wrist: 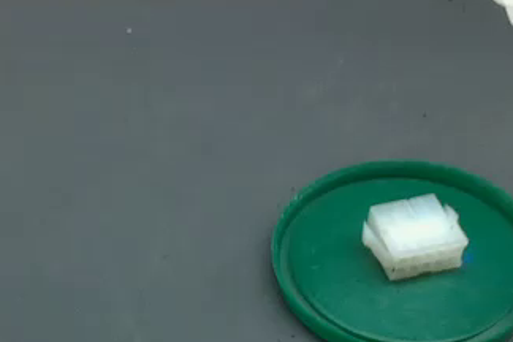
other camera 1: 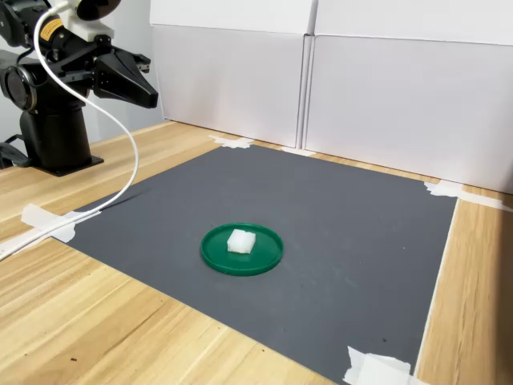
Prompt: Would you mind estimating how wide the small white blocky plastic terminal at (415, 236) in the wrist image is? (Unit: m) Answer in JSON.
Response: {"value_m": 0.030}

